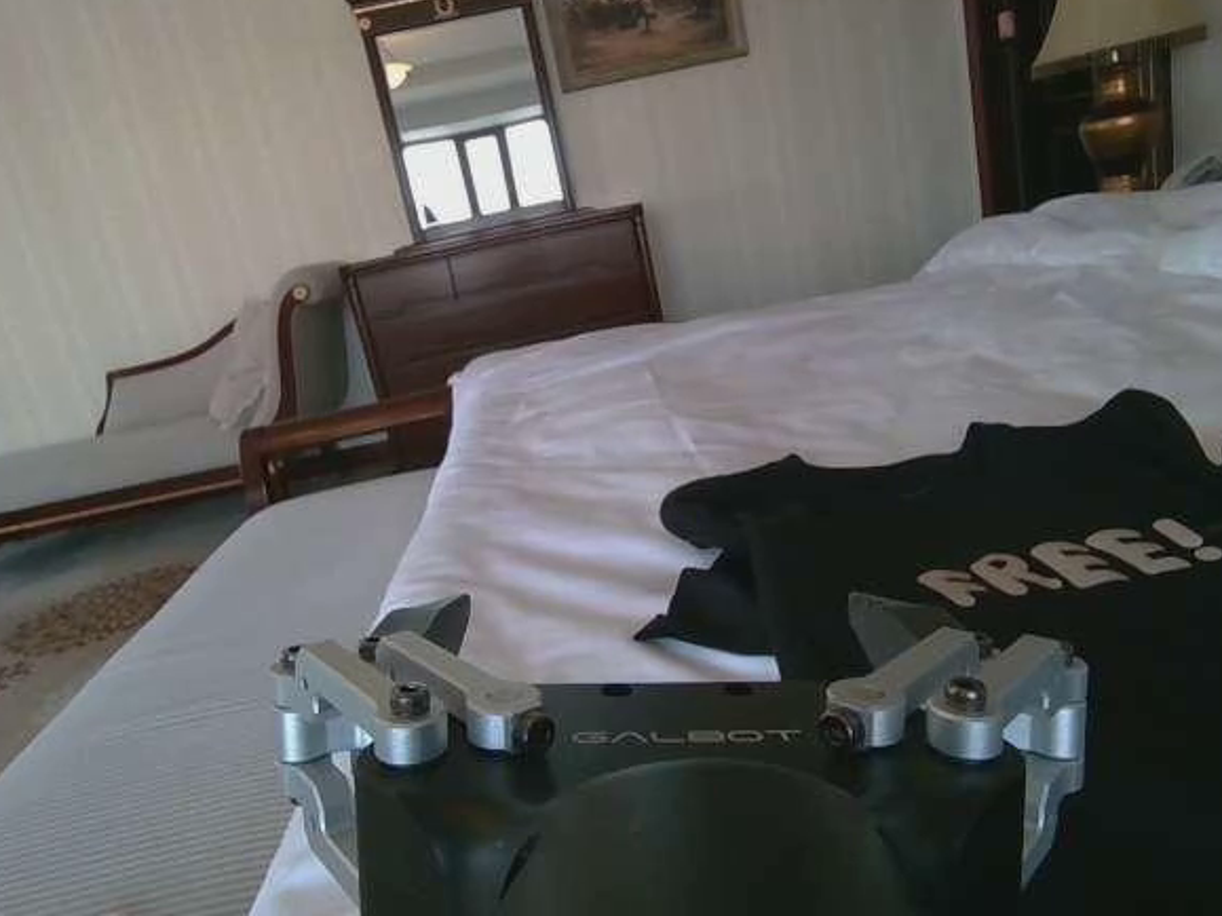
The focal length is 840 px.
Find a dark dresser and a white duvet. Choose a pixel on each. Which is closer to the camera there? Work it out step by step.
Dark dresser: pixel (435, 304), depth ≈ 313.0 cm
White duvet: pixel (1073, 302), depth ≈ 109.7 cm
Depths: 109.7 < 313.0
Closer to the camera: white duvet
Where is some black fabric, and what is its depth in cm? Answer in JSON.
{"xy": [1045, 530], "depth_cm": 54.9}
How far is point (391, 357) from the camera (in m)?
3.153
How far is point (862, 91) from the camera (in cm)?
354.9
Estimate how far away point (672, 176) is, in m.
3.564
